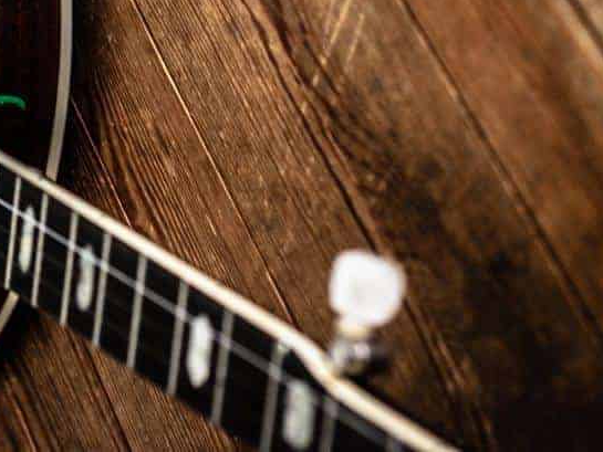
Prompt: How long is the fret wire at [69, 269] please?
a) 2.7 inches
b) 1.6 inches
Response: b

